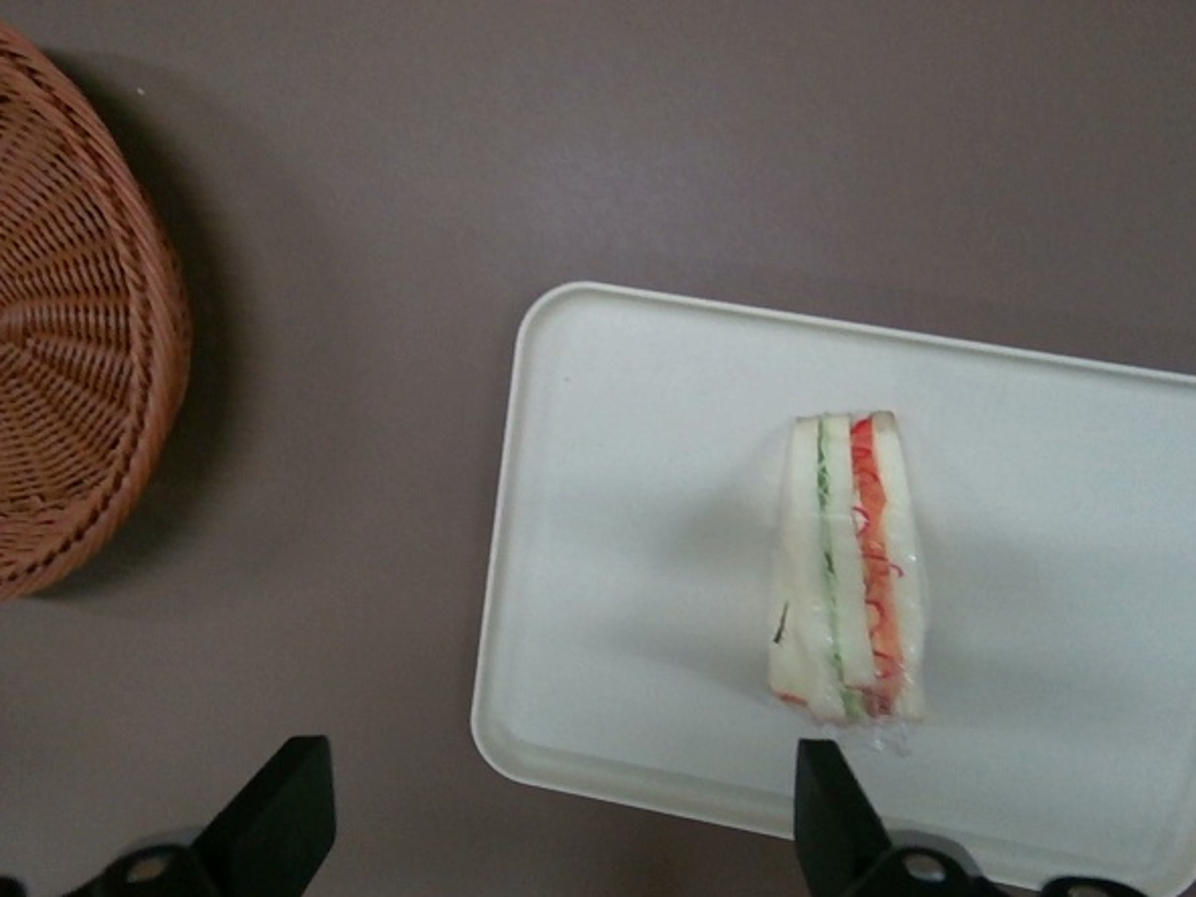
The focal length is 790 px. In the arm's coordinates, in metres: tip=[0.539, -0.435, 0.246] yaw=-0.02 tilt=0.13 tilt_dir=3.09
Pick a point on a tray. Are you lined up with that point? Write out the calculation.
Tray: pixel (624, 567)
Where the gripper would land: (664, 522)
Offset right in the picture ≈ -0.021 m
Offset up in the picture ≈ -0.024 m
Picture right, in the arm's axes = (cos(yaw), sin(yaw)) = (cos(-0.02), sin(-0.02)) = (1.000, -0.020)
Picture up, in the arm's axes = (-sin(yaw), cos(yaw)) = (0.020, 1.000)
Move = offset right × picture right + offset up × picture up = -0.021 × (1.000, -0.020) + (-0.024) × (0.020, 1.000) = (-0.021, -0.024) m
New position = tip + move = (0.539, -0.435) + (-0.021, -0.024) = (0.518, -0.459) m
Distance to move = √((-0.021)² + (-0.024)²) = 0.032 m
Lined up (within 0.02 m)? 0.032 ≥ 0.02, so no
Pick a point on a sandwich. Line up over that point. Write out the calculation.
Sandwich: pixel (850, 567)
Where the gripper would land: (664, 522)
Offset right in the picture ≈ 0.084 m
Offset up in the picture ≈ -0.007 m
Picture right, in the arm's axes = (cos(yaw), sin(yaw)) = (cos(-0.02), sin(-0.02)) = (1.000, -0.020)
Picture up, in the arm's axes = (-sin(yaw), cos(yaw)) = (0.020, 1.000)
Move = offset right × picture right + offset up × picture up = 0.084 × (1.000, -0.020) + (-0.007) × (0.020, 1.000) = (0.084, -0.009) m
New position = tip + move = (0.539, -0.435) + (0.084, -0.009) = (0.623, -0.444) m
Distance to move = √(0.084² + (-0.009)²) = 0.084 m
Lined up already (within 0.02 m)? 0.084 ≥ 0.02, so no
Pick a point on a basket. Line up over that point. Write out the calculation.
Basket: pixel (57, 343)
Where the gripper would land: (664, 522)
Offset right in the picture ≈ -0.316 m
Offset up in the picture ≈ 0.096 m
Picture right, in the arm's axes = (cos(yaw), sin(yaw)) = (cos(-0.02), sin(-0.02)) = (1.000, -0.020)
Picture up, in the arm's axes = (-sin(yaw), cos(yaw)) = (0.020, 1.000)
Move = offset right × picture right + offset up × picture up = -0.316 × (1.000, -0.020) + 0.096 × (0.020, 1.000) = (-0.314, 0.102) m
New position = tip + move = (0.539, -0.435) + (-0.314, 0.102) = (0.225, -0.333) m
Distance to move = √((-0.314)² + 0.102²) = 0.330 m
Lined up already (within 0.02 m)? 0.330 ≥ 0.02, so no
